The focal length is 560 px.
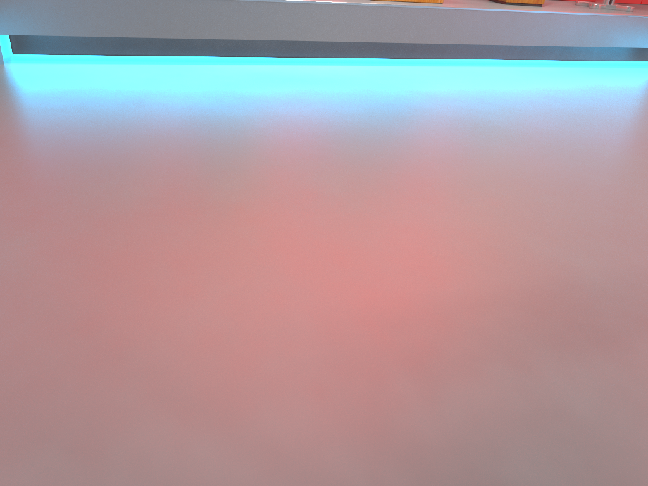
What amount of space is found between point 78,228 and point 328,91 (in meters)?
1.22

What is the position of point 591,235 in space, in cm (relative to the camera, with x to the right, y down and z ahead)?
(50, -1, 105)

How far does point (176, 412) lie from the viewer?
23.2 inches

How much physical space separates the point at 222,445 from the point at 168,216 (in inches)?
21.3

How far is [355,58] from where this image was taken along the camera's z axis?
2592mm

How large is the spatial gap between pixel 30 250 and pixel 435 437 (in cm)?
66

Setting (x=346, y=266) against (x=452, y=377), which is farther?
(x=346, y=266)

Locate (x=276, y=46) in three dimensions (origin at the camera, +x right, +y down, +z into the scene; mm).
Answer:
(-210, -865, 2470)

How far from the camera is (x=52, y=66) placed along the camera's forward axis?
203 cm

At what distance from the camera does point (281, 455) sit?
1.81ft

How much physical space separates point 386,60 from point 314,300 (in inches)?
80.9

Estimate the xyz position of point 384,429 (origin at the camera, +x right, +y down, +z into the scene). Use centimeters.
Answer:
(6, 20, 59)

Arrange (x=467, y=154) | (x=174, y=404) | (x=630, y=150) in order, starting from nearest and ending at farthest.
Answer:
1. (x=174, y=404)
2. (x=467, y=154)
3. (x=630, y=150)

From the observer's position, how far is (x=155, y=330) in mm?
713

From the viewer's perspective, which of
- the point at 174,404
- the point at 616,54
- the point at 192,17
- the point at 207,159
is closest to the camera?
the point at 174,404

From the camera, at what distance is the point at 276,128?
60.1 inches

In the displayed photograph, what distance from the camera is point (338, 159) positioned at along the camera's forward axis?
52.5 inches

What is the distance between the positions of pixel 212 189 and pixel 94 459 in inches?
26.4

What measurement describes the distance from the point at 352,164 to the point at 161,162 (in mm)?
432

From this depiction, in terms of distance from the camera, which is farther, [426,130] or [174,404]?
[426,130]

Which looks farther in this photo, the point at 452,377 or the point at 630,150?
the point at 630,150

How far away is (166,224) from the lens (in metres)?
0.98

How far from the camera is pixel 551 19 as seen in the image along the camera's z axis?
2.60 metres
